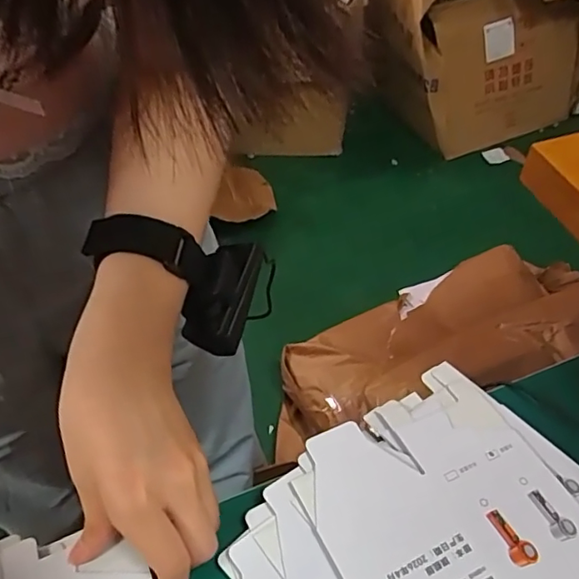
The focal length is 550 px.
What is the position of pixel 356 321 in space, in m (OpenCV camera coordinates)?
(0.151, 0.074, 1.204)

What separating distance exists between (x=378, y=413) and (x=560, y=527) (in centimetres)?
12.2

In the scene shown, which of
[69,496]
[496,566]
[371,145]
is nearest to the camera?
[496,566]

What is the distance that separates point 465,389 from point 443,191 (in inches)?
59.17

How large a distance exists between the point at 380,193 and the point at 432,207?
0.655 feet

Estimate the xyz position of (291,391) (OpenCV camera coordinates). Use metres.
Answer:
(0.006, 0.220, 1.156)

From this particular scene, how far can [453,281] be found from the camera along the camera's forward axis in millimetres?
1241

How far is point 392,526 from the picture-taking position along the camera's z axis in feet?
0.893

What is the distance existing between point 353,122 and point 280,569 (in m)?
1.898

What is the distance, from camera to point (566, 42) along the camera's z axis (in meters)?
1.890

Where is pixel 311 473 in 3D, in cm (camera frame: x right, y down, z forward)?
(1.2, 10.4, 29.8)

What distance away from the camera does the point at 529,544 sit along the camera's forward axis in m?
0.261

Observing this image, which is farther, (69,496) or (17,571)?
(69,496)

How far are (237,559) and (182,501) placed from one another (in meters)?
0.050

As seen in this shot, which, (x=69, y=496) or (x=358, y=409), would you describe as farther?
(x=358, y=409)

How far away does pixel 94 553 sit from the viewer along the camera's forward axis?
0.284 metres

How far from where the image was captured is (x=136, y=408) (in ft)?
0.893

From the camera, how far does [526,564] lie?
10.00 inches

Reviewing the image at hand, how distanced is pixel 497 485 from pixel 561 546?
45 mm

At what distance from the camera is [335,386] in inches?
42.13

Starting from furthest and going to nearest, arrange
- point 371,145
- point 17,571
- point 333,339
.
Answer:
1. point 371,145
2. point 333,339
3. point 17,571

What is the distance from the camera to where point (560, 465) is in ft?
0.988

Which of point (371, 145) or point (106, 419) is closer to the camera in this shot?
point (106, 419)
